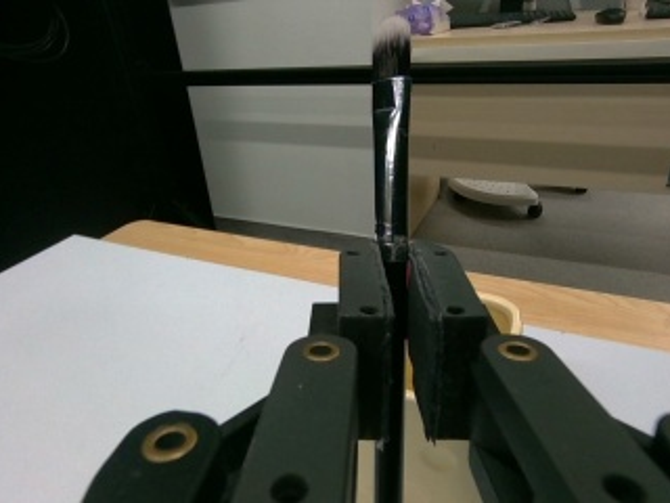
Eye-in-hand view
Operator: I need the actual distance from point 91,441 to point 287,302, not the on-screen one. In cm, please.
Robot: 18.8 cm.
Operator: Need depth of point 356,80 from the camera. In cm, please.
Robot: 108.0 cm.
Operator: Give me the depth of point 34,126. In cm, please.
Robot: 133.0 cm.
Operator: Tell me if point 480,107 is farther away than point 287,302.
Robot: Yep.
Operator: What distance is point 394,405 from the camera at in cm?
Robot: 8.8 cm.
Operator: what's the real distance point 34,126 to point 447,353
In cm, please.
Robot: 157.5 cm.
Operator: What's the depth to point 91,441 in cm?
Robot: 31.8 cm.
